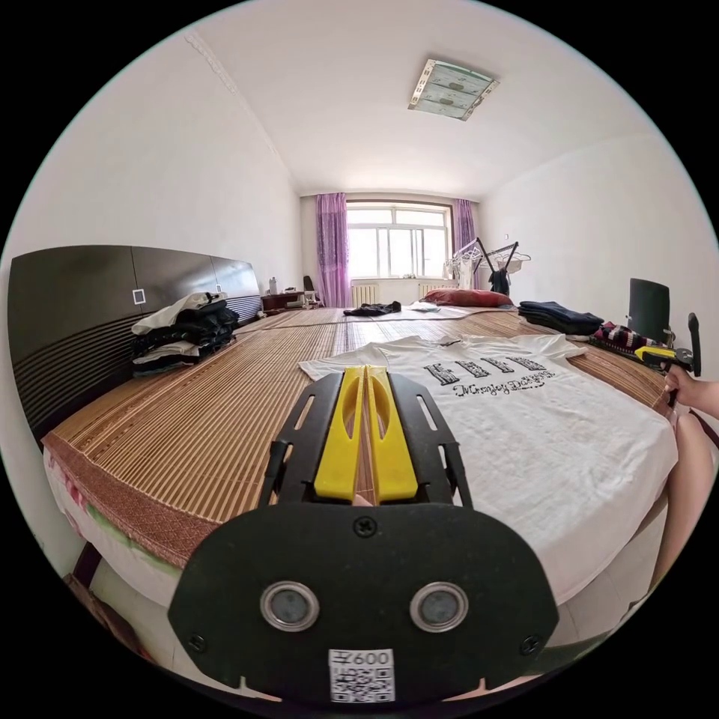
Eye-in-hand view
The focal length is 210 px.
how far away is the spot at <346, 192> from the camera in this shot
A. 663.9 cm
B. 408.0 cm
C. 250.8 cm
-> B.
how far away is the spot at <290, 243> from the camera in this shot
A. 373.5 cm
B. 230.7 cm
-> A.
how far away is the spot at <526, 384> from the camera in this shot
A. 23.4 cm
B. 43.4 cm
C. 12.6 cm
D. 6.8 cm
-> B.
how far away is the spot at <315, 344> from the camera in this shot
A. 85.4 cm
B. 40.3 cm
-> A.
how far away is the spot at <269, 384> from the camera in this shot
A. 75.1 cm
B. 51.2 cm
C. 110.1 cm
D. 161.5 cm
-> B.
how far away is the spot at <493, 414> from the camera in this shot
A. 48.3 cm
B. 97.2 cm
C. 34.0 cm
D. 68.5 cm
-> C.
